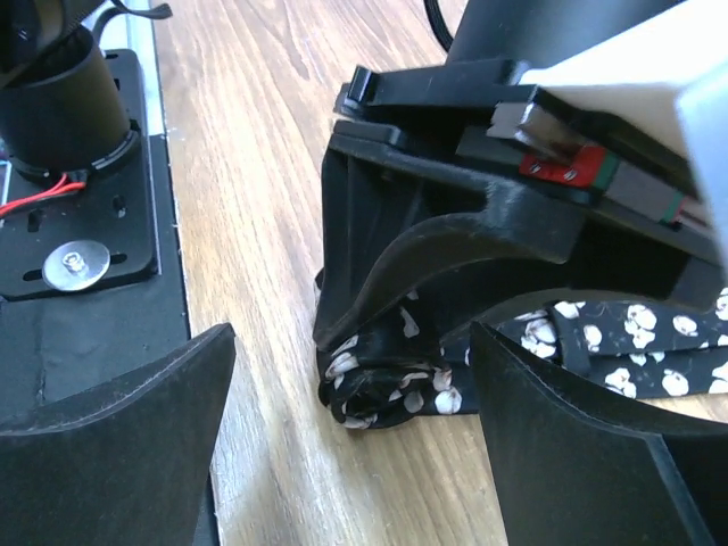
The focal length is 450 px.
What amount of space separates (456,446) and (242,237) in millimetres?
149

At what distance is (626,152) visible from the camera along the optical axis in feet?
0.268

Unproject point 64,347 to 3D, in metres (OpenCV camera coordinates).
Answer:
(-0.135, 0.032, 0.197)

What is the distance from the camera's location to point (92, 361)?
0.640 ft

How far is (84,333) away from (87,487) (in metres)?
0.154

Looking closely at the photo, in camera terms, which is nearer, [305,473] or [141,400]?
[141,400]

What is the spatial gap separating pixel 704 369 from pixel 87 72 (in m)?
0.332

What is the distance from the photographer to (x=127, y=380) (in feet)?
0.320

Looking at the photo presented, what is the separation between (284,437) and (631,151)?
0.525 feet

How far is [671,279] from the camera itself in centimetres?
10.3

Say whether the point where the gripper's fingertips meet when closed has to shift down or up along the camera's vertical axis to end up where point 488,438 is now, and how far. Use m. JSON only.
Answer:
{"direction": "down", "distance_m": 0.026}

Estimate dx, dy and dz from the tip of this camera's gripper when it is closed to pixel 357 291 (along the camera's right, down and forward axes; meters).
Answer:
(0.003, -0.014, 0.006)

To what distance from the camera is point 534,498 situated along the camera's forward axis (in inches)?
3.57

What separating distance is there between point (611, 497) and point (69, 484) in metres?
0.080

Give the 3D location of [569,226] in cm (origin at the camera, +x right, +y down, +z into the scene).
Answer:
(3.8, -0.9, 8.3)

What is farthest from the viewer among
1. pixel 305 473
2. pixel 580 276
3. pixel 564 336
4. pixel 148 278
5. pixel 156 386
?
pixel 148 278

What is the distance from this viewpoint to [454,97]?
0.099 meters

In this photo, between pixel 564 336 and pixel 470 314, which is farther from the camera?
pixel 564 336

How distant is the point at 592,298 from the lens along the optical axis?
0.129 meters

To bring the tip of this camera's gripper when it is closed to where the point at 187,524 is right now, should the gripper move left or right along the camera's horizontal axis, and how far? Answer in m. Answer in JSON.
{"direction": "left", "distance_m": 0.039}

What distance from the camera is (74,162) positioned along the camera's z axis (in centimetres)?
23.7

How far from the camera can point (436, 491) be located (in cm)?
17.7

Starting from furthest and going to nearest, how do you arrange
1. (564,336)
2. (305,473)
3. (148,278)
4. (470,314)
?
(148,278) → (564,336) → (305,473) → (470,314)

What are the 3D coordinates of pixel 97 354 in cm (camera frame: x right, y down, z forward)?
(-12.0, 3.5, 19.7)

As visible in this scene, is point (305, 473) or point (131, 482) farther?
point (305, 473)

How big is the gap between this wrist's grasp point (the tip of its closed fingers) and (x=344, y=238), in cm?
3.8

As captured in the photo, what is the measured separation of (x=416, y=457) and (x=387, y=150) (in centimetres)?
12.8
